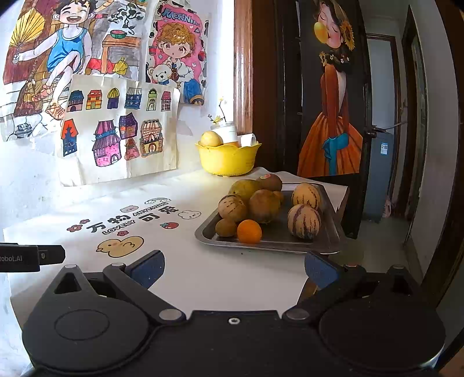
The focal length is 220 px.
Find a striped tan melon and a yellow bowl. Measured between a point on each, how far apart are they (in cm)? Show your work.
Striped tan melon: pixel (303, 219), depth ≈ 27.7 cm
Yellow bowl: pixel (226, 160), depth ≈ 61.6 cm
Gap across the image ≈ 18.0 cm
Depth gap = 61.6 - 27.7 = 33.9 cm
Total distance = √(gap across the image² + depth gap²) = √(18.0² + 33.9²) = 38.4 cm
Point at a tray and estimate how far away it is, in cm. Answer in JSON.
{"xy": [331, 238], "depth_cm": 27.4}
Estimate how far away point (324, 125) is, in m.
1.02
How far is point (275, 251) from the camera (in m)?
0.27
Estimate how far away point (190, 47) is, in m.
0.59
